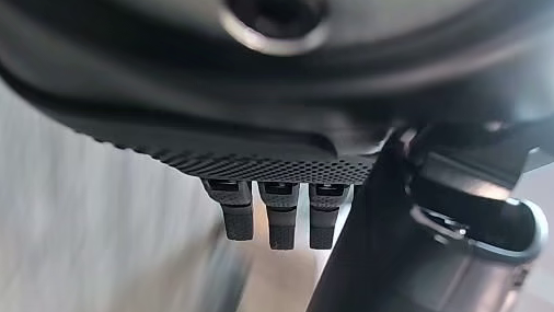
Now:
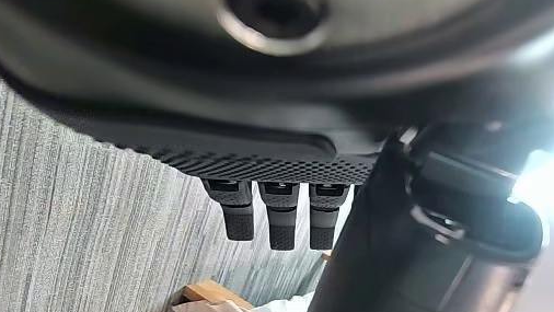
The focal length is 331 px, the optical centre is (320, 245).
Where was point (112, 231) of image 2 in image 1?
hidden
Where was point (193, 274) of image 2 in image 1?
hidden
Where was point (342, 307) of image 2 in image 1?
on the gripper
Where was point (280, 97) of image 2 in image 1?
on the gripper
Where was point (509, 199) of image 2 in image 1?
on the gripper
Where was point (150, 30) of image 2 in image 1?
on the gripper
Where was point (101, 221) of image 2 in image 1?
hidden
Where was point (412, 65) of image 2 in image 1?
on the gripper
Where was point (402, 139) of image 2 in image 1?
on the gripper
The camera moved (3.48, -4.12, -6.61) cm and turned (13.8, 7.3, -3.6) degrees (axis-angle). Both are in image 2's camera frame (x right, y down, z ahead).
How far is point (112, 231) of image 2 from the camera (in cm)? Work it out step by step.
In image 1: hidden, so can't triangulate
Depth ≈ 73.5 cm
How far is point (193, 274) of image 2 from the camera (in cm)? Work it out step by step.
In image 1: hidden, so can't triangulate
Depth ≈ 104.2 cm
